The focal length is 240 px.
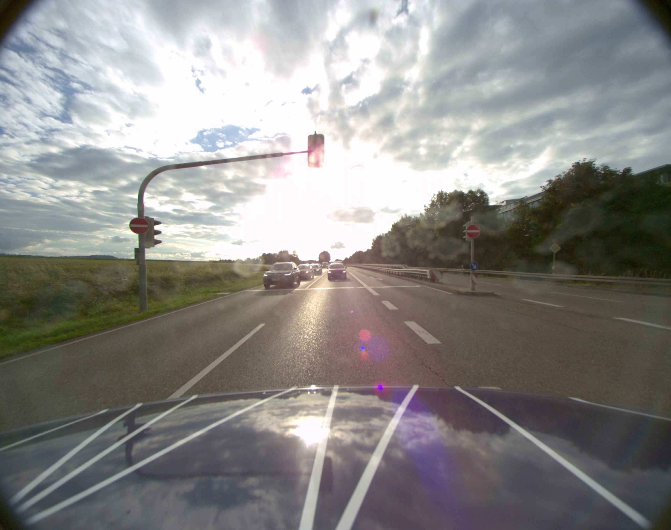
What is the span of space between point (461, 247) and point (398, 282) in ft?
83.3

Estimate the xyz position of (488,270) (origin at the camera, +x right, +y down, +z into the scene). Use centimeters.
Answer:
(1797, 29, 2787)

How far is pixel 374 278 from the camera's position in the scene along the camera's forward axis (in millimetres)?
22557

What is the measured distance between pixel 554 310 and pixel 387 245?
7056 cm

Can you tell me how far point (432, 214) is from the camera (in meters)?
40.4

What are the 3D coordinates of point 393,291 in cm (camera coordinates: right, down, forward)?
(305, 130, 1276)

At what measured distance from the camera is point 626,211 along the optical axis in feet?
47.7

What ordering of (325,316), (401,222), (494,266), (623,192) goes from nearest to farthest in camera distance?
1. (325,316)
2. (623,192)
3. (494,266)
4. (401,222)

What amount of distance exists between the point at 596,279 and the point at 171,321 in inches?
842

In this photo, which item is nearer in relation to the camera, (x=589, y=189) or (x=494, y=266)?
(x=589, y=189)

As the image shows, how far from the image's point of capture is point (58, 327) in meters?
7.75

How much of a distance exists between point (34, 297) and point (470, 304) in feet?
49.8

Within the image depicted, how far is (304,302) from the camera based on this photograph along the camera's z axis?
32.0 ft

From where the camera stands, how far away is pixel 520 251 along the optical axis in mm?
34394

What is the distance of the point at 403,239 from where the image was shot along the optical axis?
2292 inches

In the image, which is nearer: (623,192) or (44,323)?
(44,323)

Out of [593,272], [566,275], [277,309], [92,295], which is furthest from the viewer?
[566,275]

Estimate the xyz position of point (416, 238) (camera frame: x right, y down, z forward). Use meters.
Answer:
(14.30, -5.28, 42.19)

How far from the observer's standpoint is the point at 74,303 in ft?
29.2

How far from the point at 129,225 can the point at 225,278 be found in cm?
1375

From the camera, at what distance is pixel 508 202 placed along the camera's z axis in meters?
62.1

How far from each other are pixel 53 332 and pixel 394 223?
63.5 metres

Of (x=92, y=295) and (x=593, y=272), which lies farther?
(x=593, y=272)
